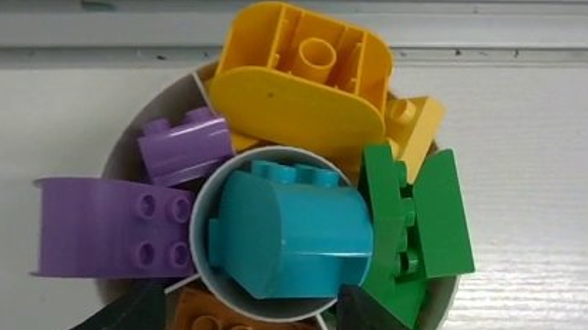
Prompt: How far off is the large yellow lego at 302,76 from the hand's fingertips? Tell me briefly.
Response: approx 8cm

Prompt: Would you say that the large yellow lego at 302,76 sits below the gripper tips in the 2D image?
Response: no

